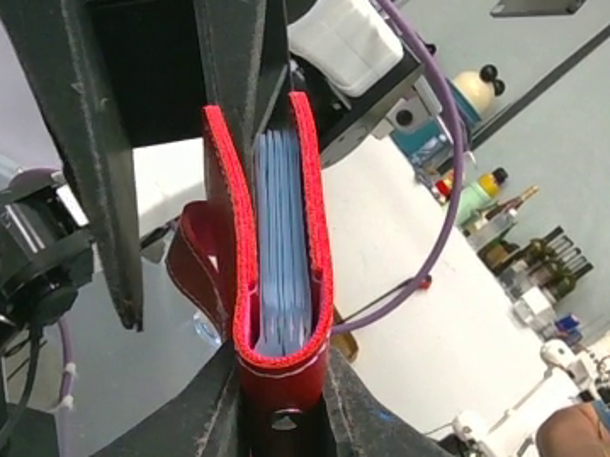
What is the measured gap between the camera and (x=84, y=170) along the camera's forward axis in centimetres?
16.1

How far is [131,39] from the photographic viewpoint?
0.186 m

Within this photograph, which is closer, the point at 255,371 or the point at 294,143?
the point at 255,371

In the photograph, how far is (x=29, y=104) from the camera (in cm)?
71.9

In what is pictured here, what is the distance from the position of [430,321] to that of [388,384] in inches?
11.36

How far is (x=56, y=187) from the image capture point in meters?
0.460

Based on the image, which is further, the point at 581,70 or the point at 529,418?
the point at 581,70

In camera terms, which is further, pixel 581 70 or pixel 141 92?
pixel 581 70

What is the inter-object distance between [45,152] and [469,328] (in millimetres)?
1961

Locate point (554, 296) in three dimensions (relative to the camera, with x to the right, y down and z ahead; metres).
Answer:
(0.939, 0.257, 2.508)

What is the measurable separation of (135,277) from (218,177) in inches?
1.67

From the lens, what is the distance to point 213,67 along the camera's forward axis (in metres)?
0.163

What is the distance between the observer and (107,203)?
160 mm

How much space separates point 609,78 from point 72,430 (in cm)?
284.3

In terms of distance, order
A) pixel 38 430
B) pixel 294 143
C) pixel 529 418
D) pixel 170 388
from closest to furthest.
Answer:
pixel 294 143
pixel 38 430
pixel 170 388
pixel 529 418

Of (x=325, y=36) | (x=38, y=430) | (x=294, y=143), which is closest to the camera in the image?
(x=294, y=143)

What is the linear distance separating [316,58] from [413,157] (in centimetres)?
266.1

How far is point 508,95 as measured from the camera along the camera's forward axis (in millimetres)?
3007

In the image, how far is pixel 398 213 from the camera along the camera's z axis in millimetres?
2779

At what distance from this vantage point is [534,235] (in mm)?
2721

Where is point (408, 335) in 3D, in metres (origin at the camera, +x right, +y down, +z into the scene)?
(0.397, 0.412, 2.547)

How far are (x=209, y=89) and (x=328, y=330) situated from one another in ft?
0.273

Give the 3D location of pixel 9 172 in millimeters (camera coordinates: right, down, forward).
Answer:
(-321, -61, 719)
